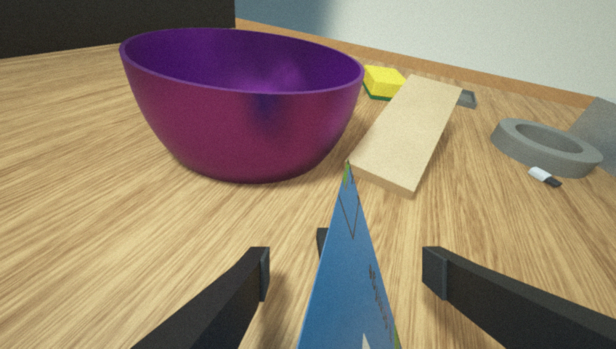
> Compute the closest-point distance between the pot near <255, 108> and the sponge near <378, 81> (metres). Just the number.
0.14
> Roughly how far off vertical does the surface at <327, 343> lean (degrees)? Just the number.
27
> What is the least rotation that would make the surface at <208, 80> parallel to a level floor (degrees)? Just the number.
75
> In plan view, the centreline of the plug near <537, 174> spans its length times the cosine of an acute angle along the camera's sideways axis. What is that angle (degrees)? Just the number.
66
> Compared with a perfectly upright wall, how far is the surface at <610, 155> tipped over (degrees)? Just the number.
0
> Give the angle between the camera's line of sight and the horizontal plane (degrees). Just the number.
37
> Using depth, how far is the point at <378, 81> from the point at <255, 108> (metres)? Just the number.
0.32
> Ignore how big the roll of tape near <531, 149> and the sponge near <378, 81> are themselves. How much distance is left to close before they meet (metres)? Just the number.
0.14
